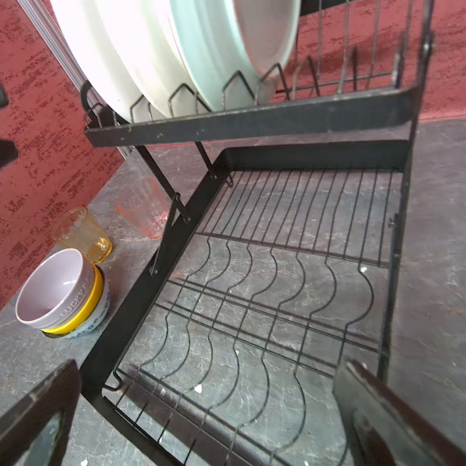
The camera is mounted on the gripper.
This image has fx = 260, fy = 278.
Input: The gripper tips — how far from the lilac bowl seen at (x=55, y=290)? Reply in plain English.
Output: The gap from the gripper tips to the lilac bowl seen at (x=55, y=290) is around 402 mm.
Input: Right or left: which way to slide the gripper toward the yellow bowl seen at (x=85, y=309)? Reply in plain English.
Output: Measured against the claw, the yellow bowl seen at (x=85, y=309) lies left.
Input: How far must I push the gripper forward so the fingertips line up with the yellow bowl seen at (x=85, y=309)? Reply in plain English.
Output: Moving straight along its axis, the tool tip reaches the level of the yellow bowl seen at (x=85, y=309) after 222 mm.
